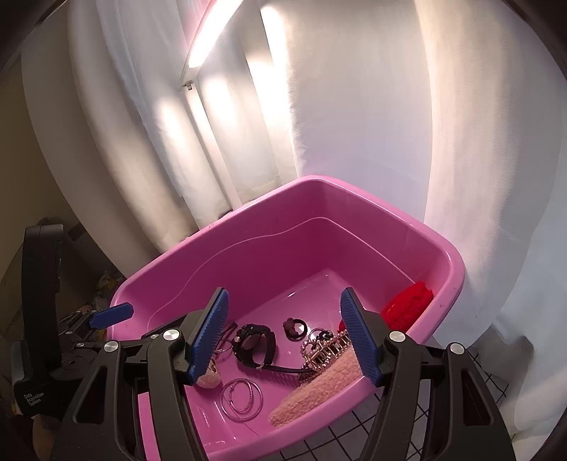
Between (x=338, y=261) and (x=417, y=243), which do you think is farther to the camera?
(x=338, y=261)

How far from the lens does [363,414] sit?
211 millimetres

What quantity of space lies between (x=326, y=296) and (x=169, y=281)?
254mm

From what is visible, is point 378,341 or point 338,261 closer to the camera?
point 378,341

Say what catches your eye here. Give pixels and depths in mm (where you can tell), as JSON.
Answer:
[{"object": "gold comb", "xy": [323, 351], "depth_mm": 255}, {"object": "checked cloth", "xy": [351, 425]}, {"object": "watch", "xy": [255, 344], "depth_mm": 316}]

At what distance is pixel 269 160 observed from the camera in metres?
0.550

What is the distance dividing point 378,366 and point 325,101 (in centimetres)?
26.8

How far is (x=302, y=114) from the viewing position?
9.41 inches

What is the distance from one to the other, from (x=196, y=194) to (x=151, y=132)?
8.06 inches

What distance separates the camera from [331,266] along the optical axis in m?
0.385

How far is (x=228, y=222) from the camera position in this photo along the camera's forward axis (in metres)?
0.278

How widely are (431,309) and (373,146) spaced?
21.5cm

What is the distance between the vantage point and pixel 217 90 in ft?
1.252

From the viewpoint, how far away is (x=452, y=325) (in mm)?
169

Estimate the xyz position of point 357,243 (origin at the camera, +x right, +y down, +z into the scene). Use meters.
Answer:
(0.098, 0.002, 0.287)

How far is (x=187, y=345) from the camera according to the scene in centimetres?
7.1

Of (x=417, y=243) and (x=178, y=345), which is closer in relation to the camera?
(x=178, y=345)

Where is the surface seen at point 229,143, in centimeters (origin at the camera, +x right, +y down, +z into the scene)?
(-13.2, -23.6, 47.3)
